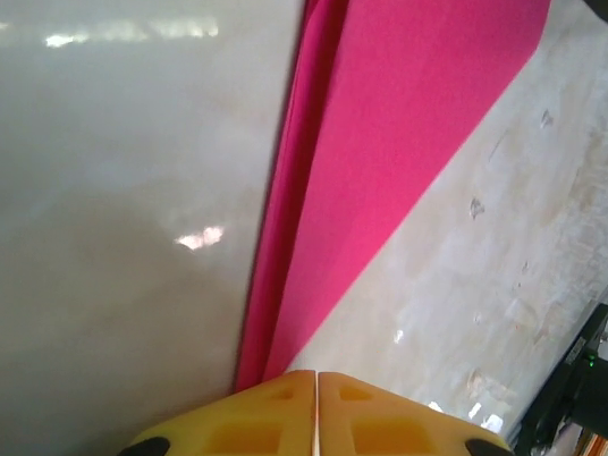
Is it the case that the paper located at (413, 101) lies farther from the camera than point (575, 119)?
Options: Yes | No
No
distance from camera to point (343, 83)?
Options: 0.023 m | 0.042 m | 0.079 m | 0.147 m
0.079 m
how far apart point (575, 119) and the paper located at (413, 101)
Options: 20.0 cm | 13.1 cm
13.1 cm
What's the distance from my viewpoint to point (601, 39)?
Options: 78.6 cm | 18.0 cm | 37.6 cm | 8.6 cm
18.0 cm
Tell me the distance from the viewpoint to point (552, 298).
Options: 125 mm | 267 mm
267 mm
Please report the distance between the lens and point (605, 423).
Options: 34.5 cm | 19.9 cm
34.5 cm
